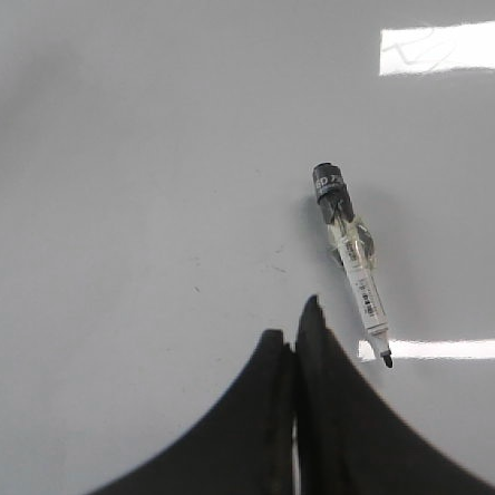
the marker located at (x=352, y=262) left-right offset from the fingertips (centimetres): 4 right
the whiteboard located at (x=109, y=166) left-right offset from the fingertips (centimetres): 13 left
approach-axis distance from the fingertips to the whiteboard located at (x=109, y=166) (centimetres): 30
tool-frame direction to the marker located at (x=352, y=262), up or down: down
